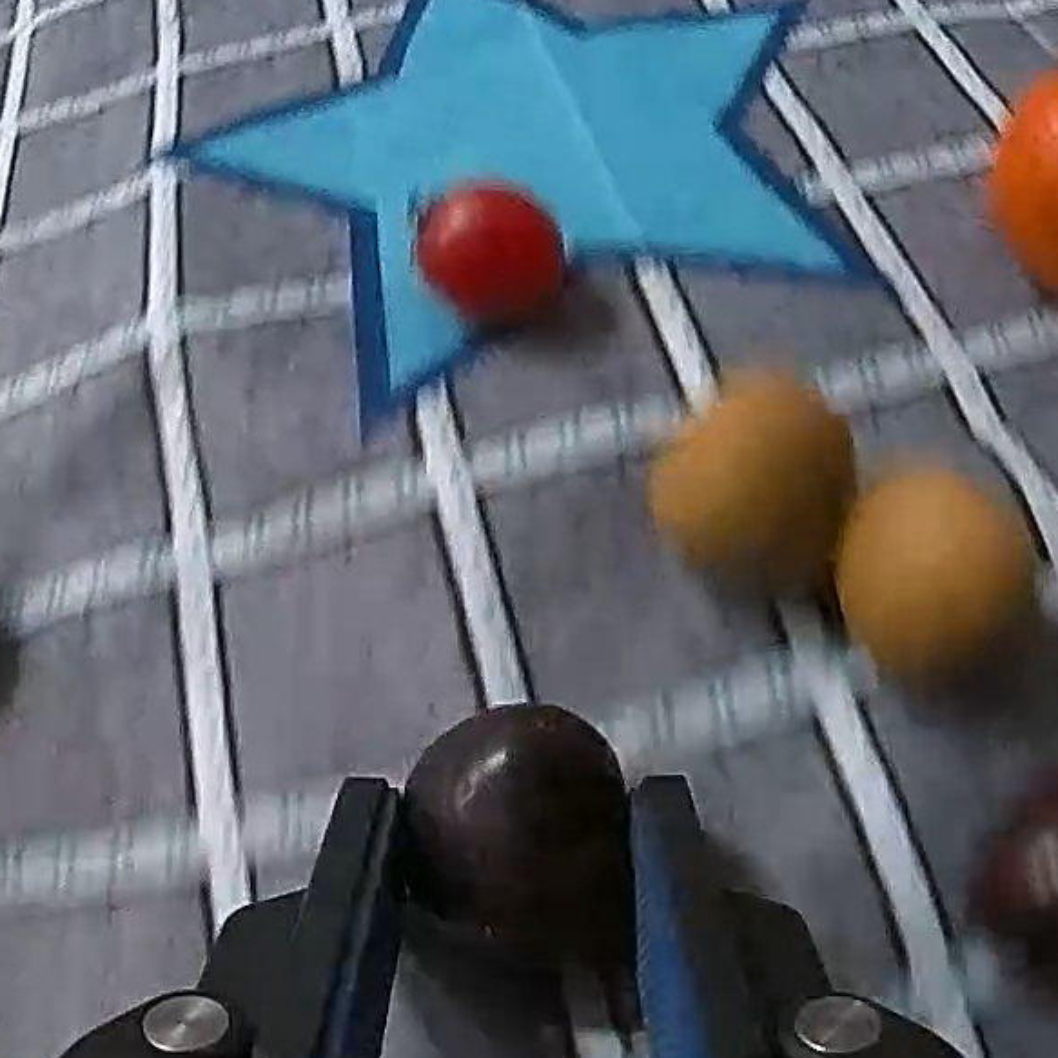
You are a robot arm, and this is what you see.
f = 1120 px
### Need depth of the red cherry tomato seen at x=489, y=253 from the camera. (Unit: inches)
About 6.4 in.

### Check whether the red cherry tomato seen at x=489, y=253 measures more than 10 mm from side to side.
Yep

